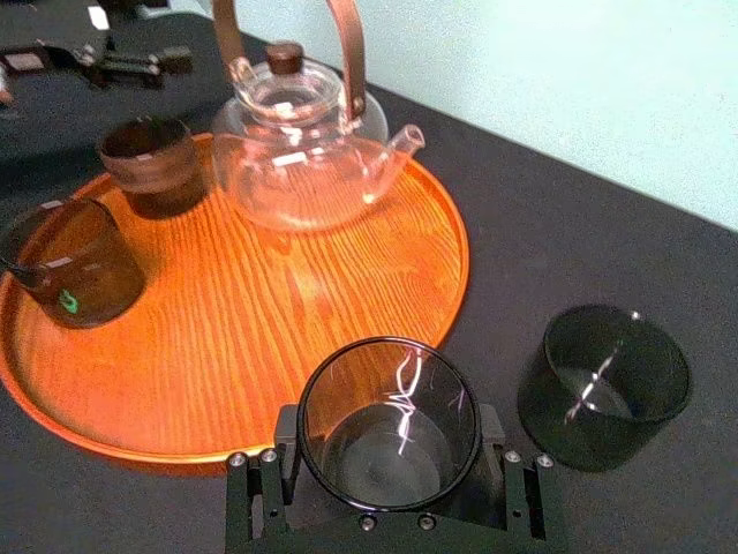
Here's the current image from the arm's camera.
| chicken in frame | No |
| range to the point at 373,392 (cm) | 20.0 |
